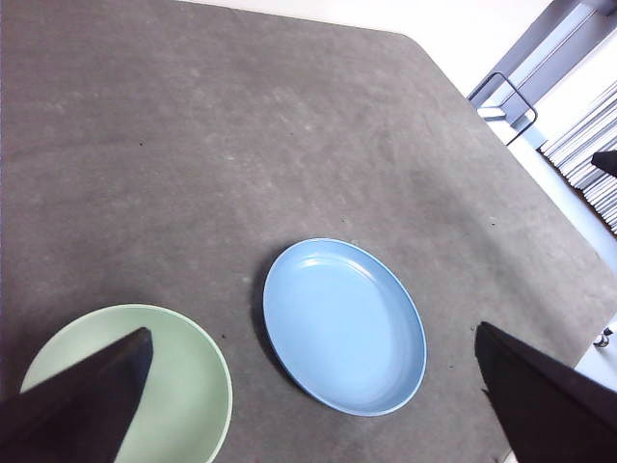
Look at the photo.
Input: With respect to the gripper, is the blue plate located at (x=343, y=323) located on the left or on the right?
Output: Right
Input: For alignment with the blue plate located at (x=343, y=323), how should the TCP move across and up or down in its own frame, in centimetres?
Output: Right 3.0 cm / down 19.5 cm
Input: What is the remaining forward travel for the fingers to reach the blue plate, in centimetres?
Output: Approx. 31.5 cm
